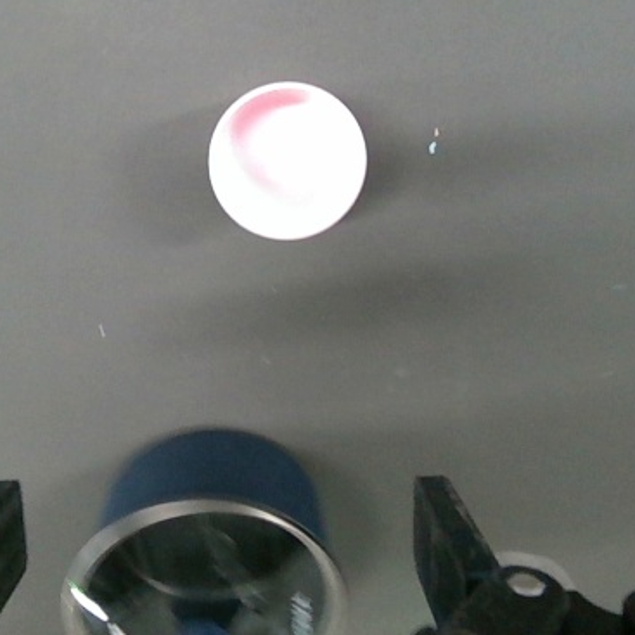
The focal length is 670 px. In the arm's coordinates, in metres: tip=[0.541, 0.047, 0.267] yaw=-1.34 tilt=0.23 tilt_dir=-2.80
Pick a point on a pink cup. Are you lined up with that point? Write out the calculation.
Pink cup: at (289, 160)
Where the gripper would land: (234, 236)
Error right in the image ≈ 0.035 m
Error up in the image ≈ 0.048 m
Image right, in the arm's axes = (cos(yaw), sin(yaw)) = (cos(-1.34), sin(-1.34)) = (0.229, -0.973)
Image up, in the arm's axes = (-sin(yaw), cos(yaw)) = (0.973, 0.229)
Move = error right · image right + error up · image up = 0.035 · (0.229, -0.973) + 0.048 · (0.973, 0.229) = (0.055, -0.023) m
Target = tip + move = (0.541, 0.047) + (0.055, -0.023) = (0.596, 0.024) m
Distance to move = √(0.055² + (-0.023)²) = 0.060 m
Lined up (within 0.02 m)? 0.060 ≥ 0.02, so no
